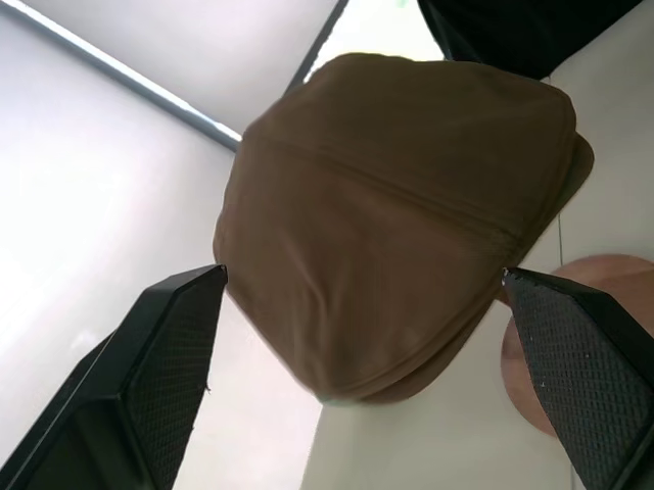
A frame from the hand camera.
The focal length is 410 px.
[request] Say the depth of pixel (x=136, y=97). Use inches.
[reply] Roughly 37.5 in.
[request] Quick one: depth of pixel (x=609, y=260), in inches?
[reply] Roughly 11.6 in.
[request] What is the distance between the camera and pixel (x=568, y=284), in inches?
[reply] Roughly 3.4 in.
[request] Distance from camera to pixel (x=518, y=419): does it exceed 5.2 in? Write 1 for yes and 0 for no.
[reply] 1
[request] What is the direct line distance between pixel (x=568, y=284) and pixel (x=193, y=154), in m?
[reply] Roughly 0.990 m.
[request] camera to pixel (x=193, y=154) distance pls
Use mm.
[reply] Roughly 972 mm.
